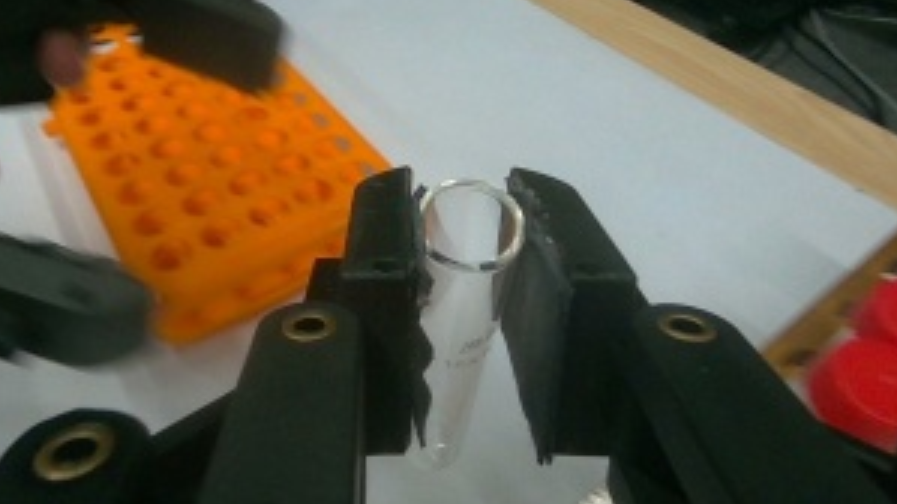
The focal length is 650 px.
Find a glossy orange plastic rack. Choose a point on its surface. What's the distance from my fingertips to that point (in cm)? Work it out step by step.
Where the fingertips would meet: at (446, 229), depth ≈ 11.2 cm
Glossy orange plastic rack: at (220, 169), depth ≈ 30.5 cm
Forward = object depth - fingertip depth = 30.5 - 11.2 = 19.3 cm
Right of the fingertips ≈ -9.0 cm
Down from the fingertips ≈ -1.7 cm
Total distance = √(forward² + right² + down²) = √(19.3² + (-9.0)² + (-1.7)²) = 21.4 cm
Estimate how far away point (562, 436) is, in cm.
7.3
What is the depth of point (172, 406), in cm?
27.2
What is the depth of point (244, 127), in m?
0.327
